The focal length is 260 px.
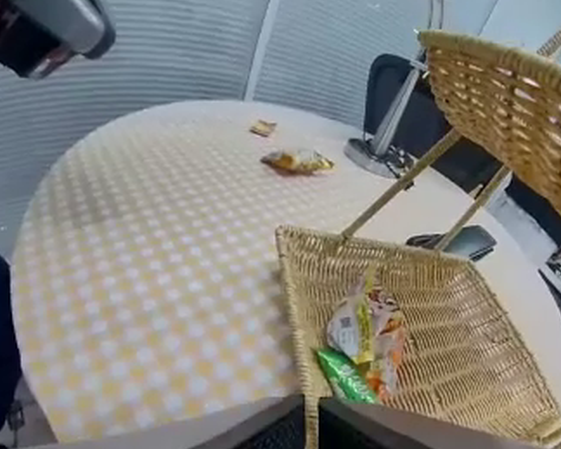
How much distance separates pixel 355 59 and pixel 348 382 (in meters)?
1.200

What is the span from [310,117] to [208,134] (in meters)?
0.418

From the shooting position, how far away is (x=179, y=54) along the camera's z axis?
2.516ft

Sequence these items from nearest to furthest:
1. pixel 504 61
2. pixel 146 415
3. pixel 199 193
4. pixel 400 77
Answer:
pixel 504 61, pixel 146 415, pixel 199 193, pixel 400 77

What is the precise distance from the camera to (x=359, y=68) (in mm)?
1033

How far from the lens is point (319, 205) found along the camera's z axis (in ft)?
1.280

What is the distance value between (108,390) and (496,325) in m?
0.370

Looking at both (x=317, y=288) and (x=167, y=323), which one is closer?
(x=167, y=323)

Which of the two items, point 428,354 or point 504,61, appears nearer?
point 504,61

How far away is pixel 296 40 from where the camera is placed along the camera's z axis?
87.5 cm

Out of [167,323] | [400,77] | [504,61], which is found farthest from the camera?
[400,77]

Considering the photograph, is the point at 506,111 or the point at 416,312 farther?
the point at 416,312

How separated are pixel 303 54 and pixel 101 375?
1087 millimetres

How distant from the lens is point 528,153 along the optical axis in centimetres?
7.2

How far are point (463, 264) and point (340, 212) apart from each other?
19.0cm

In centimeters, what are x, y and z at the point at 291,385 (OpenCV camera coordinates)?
(0.6, 12.0, 17.3)

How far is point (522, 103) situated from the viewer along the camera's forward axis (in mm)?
67

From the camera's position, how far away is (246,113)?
2.190 ft

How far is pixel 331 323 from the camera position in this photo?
16.4 cm

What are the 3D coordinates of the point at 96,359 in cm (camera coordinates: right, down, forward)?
(-13.6, 9.1, 15.4)

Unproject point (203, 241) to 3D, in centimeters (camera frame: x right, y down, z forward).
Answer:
(-8.2, 1.7, 27.4)

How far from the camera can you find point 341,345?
14.8 centimetres

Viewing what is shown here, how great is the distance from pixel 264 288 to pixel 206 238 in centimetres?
8.6
